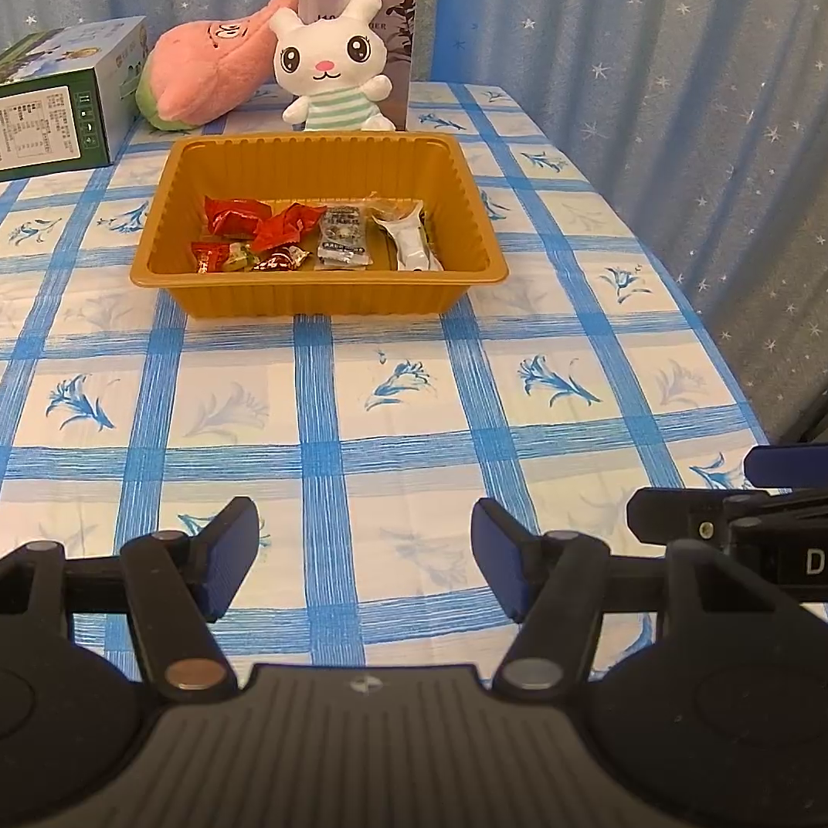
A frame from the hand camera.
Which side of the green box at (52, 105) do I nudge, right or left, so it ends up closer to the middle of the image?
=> left
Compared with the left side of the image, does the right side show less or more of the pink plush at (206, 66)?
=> less
